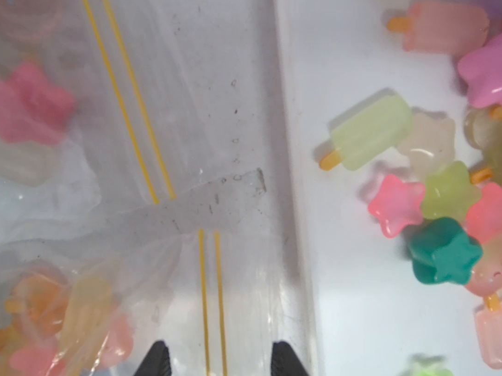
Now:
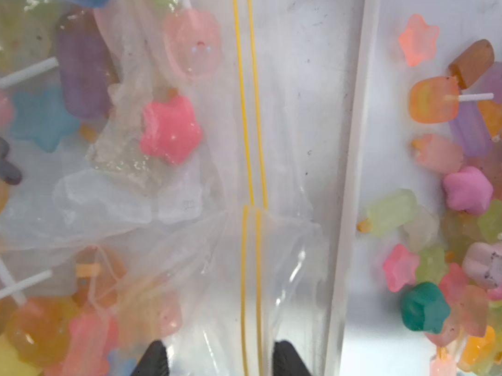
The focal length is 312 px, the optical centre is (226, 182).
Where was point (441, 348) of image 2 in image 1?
[488, 296]
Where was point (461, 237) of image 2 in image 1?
[501, 143]
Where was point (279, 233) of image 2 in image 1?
[214, 193]
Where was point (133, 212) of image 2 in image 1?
[33, 205]
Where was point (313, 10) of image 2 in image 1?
out of view
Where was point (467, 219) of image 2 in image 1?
out of view
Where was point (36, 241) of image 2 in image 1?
out of view
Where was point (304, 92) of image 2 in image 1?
[206, 4]
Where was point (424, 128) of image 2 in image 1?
out of view
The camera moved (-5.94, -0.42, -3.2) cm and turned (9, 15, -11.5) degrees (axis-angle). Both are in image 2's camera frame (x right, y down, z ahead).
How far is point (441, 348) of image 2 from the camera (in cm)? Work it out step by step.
Match in image 1: (488, 296)
Lens distortion: small, but non-square pixels can throw off triangulation
Depth ≈ 17.1 cm
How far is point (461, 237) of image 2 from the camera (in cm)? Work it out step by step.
Match in image 1: (501, 143)
Lens distortion: small
Without the rotation = (501, 143) rotated by (-9, -15, 11.5) degrees = (379, 234)
Shift in x = 379 - 461 = -82 px
Pixels from centre = 379 - 226 = 153 px
Depth = (focal length × move right - pixels from centre × move ahead) / shift = (312 × (-5.94) - 153 × (-3.2)) / (-82) = (-1853.28 - (-489.6)) / (-82) = -1363.68 / (-82) = 16.6 cm
